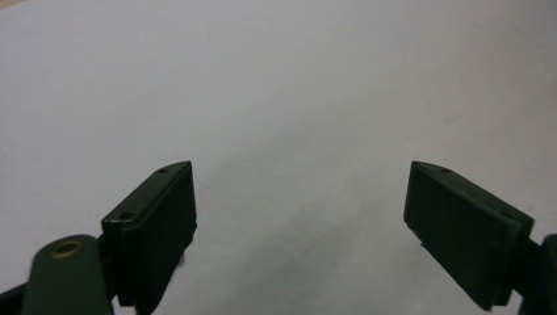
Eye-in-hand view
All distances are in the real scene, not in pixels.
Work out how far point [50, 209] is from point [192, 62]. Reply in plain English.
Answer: Point [192, 62] lies at a distance from point [50, 209] of about 0.13 metres.
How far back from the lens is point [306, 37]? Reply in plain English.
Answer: Point [306, 37] is at a depth of 0.22 metres.
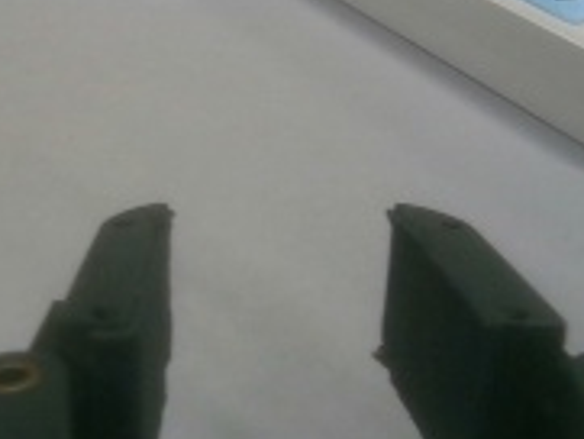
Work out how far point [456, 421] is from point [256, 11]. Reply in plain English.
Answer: Point [256, 11] lies at a distance from point [456, 421] of about 0.19 metres.
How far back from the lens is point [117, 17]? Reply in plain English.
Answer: Point [117, 17] is at a depth of 0.24 metres.
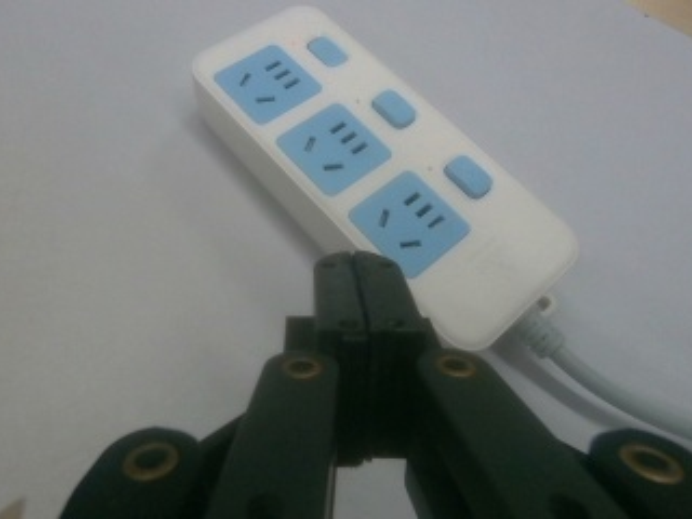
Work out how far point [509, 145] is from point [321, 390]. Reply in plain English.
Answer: Point [321, 390] lies at a distance from point [509, 145] of about 0.20 metres.
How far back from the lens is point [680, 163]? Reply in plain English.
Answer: Point [680, 163] is at a depth of 0.25 metres.
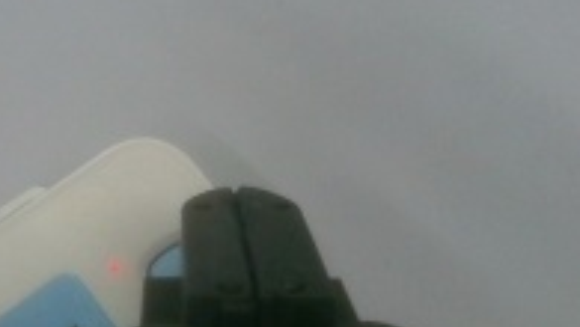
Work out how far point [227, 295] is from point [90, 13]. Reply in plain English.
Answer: Point [90, 13] lies at a distance from point [227, 295] of about 0.11 metres.
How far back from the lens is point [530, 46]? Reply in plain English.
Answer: Point [530, 46] is at a depth of 0.19 metres.
